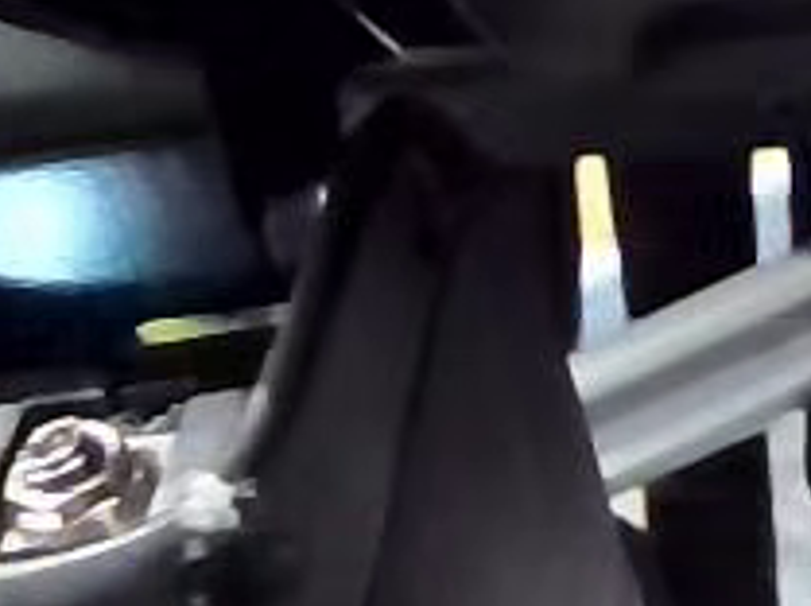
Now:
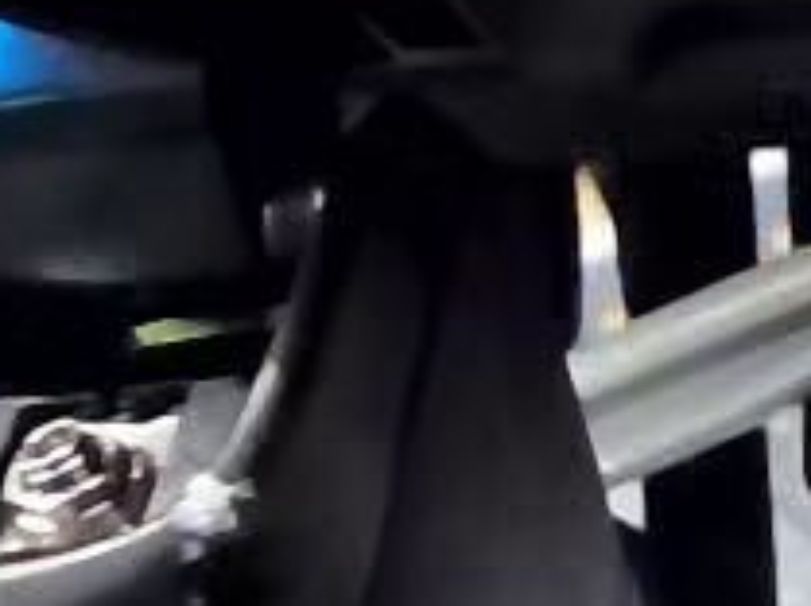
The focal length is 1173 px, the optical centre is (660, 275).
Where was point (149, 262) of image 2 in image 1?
on the gripper
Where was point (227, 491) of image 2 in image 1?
on the gripper
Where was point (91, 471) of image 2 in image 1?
on the gripper
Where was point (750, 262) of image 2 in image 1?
on the gripper
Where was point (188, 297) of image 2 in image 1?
on the gripper
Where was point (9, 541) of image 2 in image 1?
on the gripper
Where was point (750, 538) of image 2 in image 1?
on the gripper
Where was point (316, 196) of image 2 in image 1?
on the gripper
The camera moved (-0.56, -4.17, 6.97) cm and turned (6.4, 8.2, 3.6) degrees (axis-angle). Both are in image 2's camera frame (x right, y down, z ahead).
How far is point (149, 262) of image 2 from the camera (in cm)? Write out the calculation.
Same point in image 1: it moves with the camera, so can't triangulate
Depth ~ 6.1 cm
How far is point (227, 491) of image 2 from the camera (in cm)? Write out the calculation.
Same point in image 1: it moves with the camera, so can't triangulate
Depth ~ 5.0 cm
